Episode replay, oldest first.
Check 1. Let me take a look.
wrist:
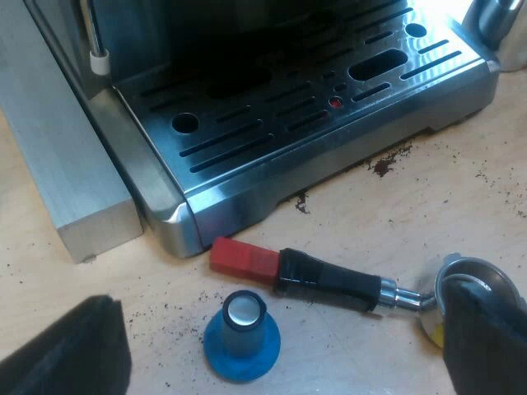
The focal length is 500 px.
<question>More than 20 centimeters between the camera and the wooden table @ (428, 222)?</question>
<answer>Yes</answer>
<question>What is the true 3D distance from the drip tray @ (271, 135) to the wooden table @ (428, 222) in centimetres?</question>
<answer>About 15 centimeters</answer>
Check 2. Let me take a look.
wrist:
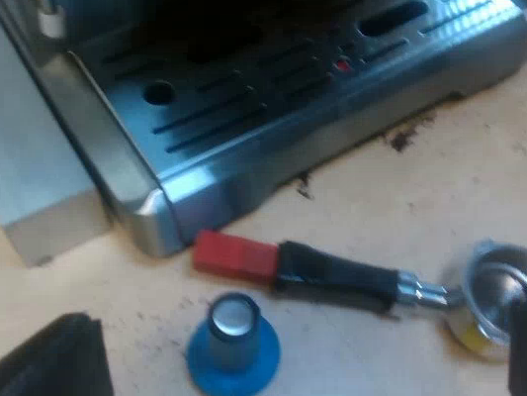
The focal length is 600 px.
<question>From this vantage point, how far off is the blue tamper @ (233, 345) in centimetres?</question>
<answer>About 28 centimeters</answer>
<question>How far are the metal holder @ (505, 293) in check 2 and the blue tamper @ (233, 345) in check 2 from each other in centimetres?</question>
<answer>About 17 centimeters</answer>
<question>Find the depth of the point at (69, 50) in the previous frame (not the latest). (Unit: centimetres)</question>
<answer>About 36 centimeters</answer>
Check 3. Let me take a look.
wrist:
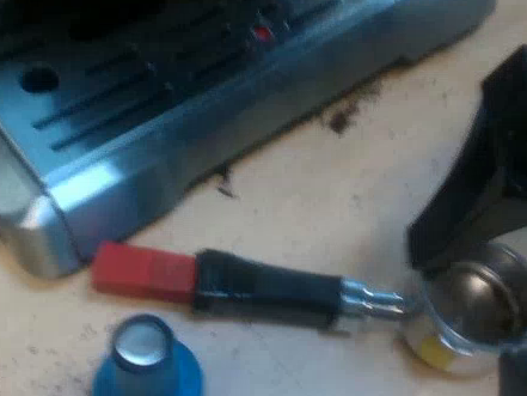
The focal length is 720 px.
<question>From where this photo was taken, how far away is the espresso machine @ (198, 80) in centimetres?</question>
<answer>About 36 centimeters</answer>
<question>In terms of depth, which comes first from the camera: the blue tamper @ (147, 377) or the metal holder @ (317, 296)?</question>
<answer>The blue tamper</answer>
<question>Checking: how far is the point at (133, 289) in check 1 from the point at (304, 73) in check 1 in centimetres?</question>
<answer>About 21 centimeters</answer>
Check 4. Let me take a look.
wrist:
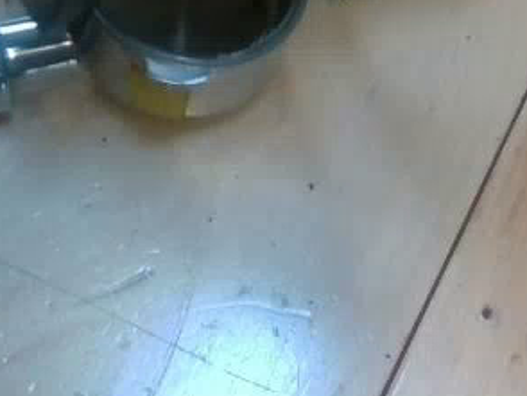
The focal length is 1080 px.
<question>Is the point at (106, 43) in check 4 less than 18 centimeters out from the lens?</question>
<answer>No</answer>
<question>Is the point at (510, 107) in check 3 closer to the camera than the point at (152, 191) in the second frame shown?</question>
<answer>Yes</answer>
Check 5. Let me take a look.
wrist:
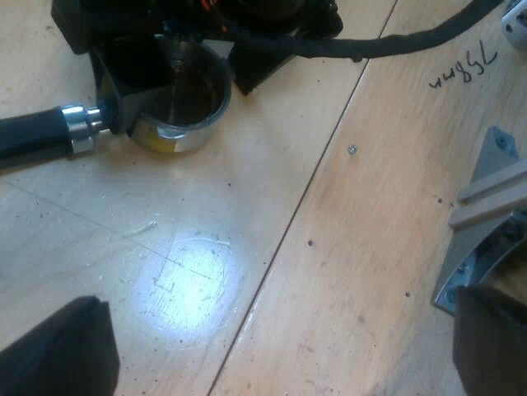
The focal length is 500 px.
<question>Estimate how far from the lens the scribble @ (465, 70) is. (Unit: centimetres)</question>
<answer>About 37 centimeters</answer>
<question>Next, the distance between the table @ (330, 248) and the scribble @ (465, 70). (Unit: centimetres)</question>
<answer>About 18 centimeters</answer>
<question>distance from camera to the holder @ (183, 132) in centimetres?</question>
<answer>About 26 centimeters</answer>
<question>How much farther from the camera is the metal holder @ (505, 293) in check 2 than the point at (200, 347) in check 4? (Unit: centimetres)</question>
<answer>5 centimeters</answer>
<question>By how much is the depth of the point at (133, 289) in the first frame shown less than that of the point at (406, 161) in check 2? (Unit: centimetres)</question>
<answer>6 centimeters</answer>
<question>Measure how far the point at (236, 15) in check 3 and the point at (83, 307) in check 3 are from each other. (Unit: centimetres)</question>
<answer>About 17 centimeters</answer>
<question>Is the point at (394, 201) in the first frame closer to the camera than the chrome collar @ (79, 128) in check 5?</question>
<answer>No</answer>
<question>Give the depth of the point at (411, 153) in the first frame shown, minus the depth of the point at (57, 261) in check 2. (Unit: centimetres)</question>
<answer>8 centimeters</answer>
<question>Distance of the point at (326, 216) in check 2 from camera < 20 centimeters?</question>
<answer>No</answer>
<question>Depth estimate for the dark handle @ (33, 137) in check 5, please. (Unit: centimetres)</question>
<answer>About 26 centimeters</answer>
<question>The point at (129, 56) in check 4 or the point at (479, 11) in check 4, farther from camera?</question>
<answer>The point at (479, 11) in check 4</answer>
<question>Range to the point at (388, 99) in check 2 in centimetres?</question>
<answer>About 38 centimeters</answer>
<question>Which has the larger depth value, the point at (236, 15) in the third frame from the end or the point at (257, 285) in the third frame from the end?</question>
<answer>The point at (236, 15) in the third frame from the end</answer>
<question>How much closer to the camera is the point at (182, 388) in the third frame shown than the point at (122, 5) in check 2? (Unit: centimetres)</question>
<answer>6 centimeters</answer>
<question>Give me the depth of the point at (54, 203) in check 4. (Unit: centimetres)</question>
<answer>About 30 centimeters</answer>
